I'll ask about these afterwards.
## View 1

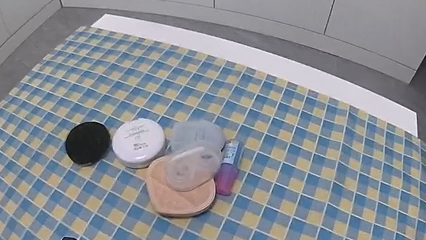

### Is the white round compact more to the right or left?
Left

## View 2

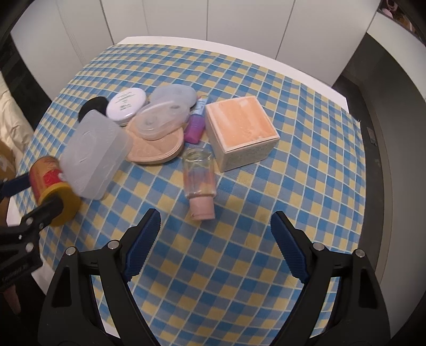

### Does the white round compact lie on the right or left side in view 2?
Left

